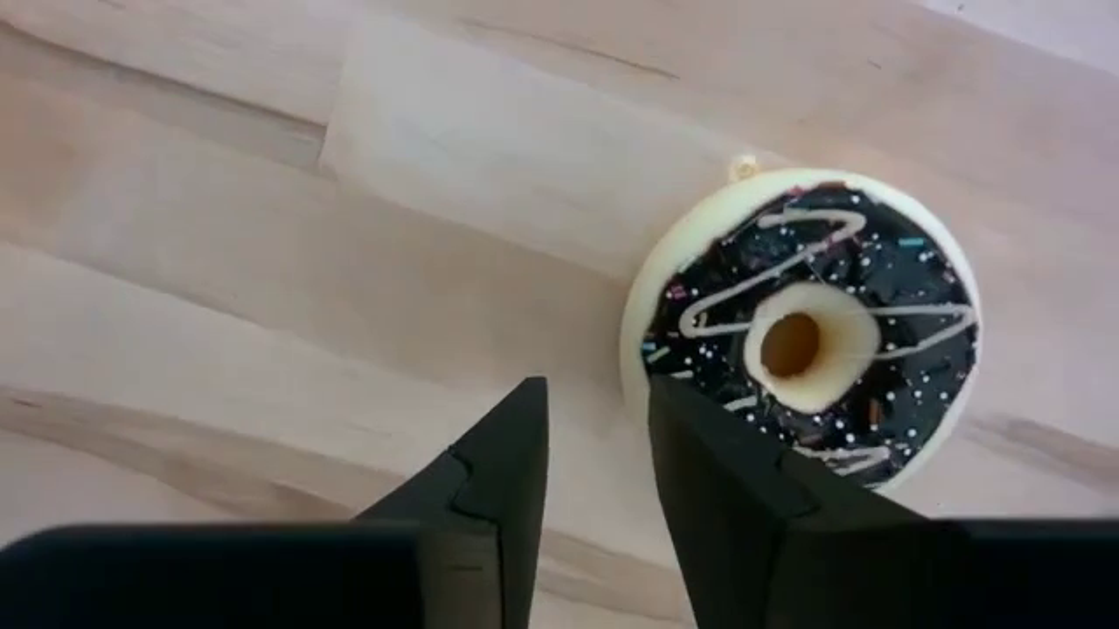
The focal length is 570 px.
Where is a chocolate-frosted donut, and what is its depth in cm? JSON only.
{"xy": [883, 262], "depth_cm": 12.4}
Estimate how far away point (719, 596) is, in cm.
7.6
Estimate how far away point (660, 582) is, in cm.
17.0
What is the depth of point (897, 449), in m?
0.130
